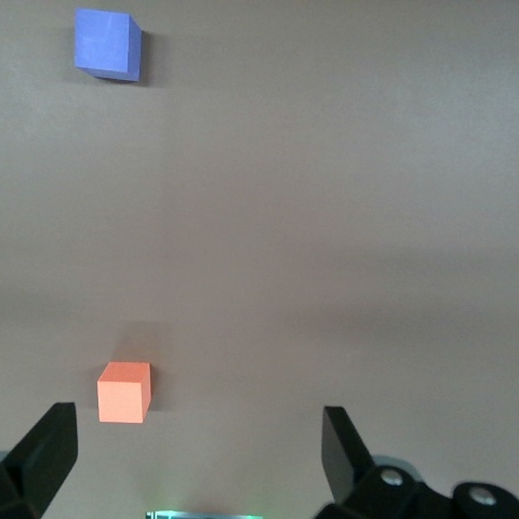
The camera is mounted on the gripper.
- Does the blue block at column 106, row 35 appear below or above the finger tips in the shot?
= above
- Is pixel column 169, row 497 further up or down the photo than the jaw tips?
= down
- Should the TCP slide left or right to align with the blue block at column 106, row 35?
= left
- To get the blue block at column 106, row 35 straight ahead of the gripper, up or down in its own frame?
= up
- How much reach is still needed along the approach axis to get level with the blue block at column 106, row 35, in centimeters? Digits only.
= 33.2
